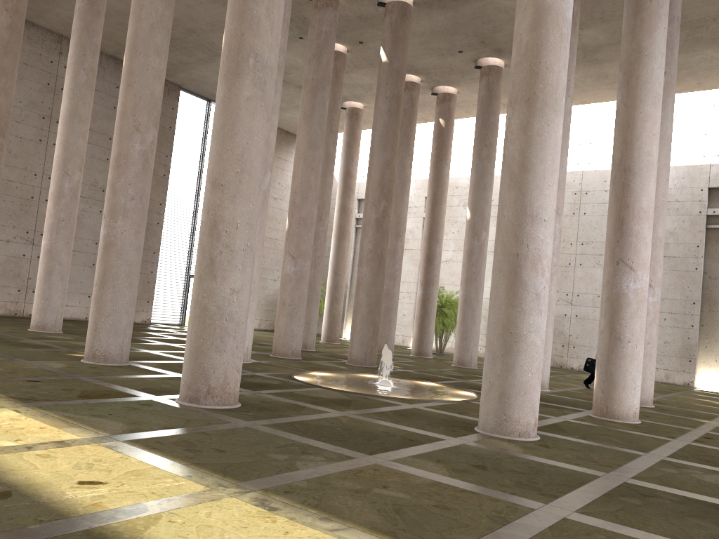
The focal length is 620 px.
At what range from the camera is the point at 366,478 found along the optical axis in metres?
5.52

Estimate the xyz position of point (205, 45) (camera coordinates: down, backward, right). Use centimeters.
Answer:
(-815, -2270, -562)

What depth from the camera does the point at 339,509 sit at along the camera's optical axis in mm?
4606

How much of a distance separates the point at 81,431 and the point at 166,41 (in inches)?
339

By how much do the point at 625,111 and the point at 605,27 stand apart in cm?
812

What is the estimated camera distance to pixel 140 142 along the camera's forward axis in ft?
38.8

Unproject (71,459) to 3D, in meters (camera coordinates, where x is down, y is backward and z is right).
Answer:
(1.58, -5.17, -2.39)

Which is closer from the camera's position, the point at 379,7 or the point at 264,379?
the point at 264,379

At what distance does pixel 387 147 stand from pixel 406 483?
12894 millimetres

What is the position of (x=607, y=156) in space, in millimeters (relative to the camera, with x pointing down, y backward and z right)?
(-4577, -25292, 10082)

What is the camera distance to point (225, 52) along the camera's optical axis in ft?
28.4

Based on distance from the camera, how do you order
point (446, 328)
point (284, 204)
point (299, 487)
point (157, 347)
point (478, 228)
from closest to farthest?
point (299, 487), point (157, 347), point (478, 228), point (446, 328), point (284, 204)

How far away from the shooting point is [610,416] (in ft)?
36.7

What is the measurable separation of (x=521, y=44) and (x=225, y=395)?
20.9ft

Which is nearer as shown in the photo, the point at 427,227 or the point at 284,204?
the point at 427,227

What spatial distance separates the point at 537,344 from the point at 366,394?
12.2 ft

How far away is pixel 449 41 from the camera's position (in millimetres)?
20217

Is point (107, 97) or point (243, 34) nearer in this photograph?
point (243, 34)

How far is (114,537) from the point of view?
144 inches

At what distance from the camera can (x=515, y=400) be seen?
8301 millimetres

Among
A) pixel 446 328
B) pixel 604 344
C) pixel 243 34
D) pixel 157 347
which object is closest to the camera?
pixel 243 34

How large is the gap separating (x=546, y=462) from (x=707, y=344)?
61.6 ft

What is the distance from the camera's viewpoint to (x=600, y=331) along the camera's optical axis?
456 inches
